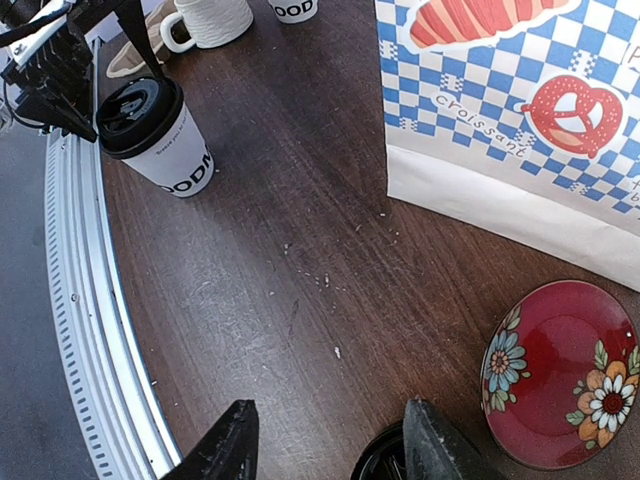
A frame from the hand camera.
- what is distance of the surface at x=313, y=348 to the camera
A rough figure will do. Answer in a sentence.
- The range from the camera to the surface at x=313, y=348 is 27cm.
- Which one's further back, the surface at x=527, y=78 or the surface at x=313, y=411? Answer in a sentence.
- For the surface at x=527, y=78 versus the surface at x=313, y=411, the deeper object is the surface at x=313, y=411.
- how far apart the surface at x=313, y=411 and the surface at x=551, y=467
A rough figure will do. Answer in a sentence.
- The vector from the surface at x=313, y=411 to the surface at x=551, y=467 has a length of 20cm.
